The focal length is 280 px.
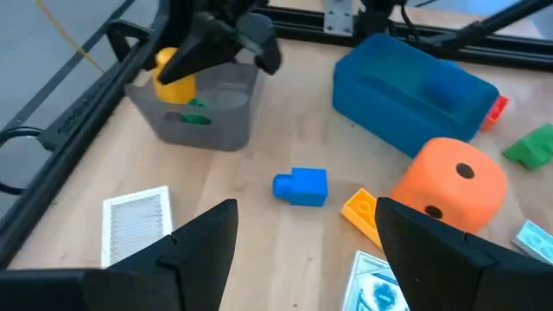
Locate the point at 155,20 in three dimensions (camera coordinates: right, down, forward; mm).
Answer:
(-213, -240, 481)

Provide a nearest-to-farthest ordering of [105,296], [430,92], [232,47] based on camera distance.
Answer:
[105,296]
[232,47]
[430,92]

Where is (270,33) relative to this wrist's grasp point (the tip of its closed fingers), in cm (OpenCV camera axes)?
(-1.7, -12.4, 12.5)

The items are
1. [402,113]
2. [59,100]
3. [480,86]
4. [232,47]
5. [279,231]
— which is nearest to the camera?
[232,47]

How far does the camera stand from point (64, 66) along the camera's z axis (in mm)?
1700

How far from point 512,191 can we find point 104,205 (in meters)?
0.475

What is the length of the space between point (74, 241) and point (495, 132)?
550mm

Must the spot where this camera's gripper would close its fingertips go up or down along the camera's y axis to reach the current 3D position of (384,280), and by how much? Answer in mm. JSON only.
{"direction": "down", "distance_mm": 95}

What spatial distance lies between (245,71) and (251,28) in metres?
0.202

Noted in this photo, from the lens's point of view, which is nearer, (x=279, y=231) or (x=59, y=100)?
(x=279, y=231)

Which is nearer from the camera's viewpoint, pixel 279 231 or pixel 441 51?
pixel 279 231

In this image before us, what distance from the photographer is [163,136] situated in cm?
34.5

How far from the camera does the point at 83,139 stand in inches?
13.40

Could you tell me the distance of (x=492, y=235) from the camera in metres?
0.310

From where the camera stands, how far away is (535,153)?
0.348m

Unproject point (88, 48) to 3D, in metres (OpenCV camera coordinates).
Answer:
(-1.251, -0.721, 1.820)

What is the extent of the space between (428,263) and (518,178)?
389mm

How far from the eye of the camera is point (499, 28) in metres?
0.439

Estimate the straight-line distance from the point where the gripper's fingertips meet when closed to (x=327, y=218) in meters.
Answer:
0.213

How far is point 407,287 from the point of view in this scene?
0.277ft

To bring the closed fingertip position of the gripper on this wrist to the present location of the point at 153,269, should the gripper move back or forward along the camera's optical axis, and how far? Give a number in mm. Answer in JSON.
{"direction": "back", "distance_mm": 53}

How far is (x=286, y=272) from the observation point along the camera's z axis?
10.95 inches

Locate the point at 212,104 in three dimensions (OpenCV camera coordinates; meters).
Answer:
(-0.095, -0.077, 0.404)

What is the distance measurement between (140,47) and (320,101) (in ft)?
0.970

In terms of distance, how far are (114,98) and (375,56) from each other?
38.8 centimetres

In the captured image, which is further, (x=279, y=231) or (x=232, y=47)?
(x=279, y=231)

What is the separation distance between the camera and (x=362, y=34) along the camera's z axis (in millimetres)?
490
